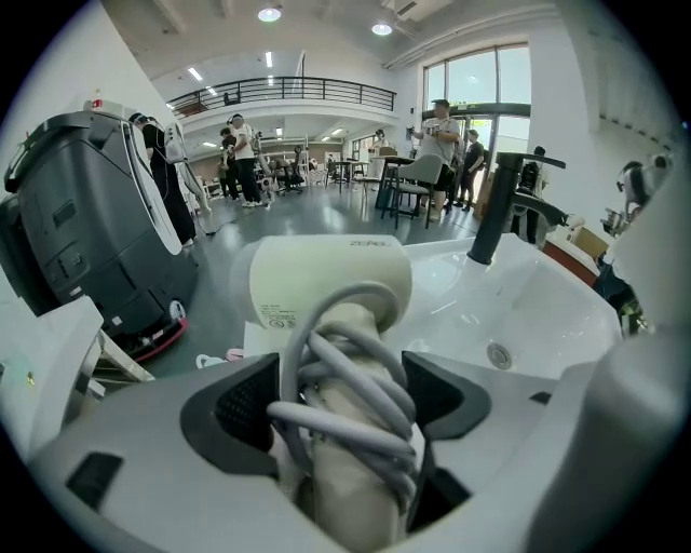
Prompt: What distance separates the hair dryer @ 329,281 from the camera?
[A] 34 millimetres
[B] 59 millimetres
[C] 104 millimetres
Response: C

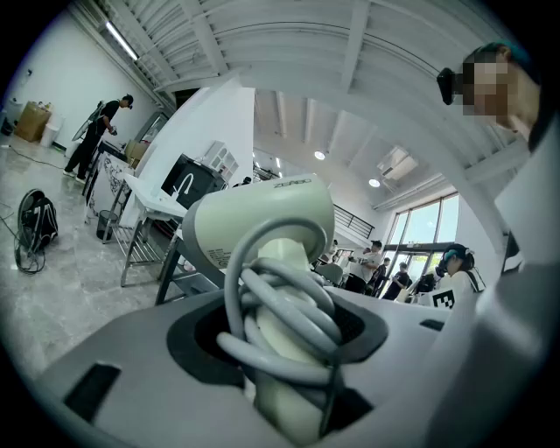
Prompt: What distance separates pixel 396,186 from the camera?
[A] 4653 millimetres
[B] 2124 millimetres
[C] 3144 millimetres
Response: A

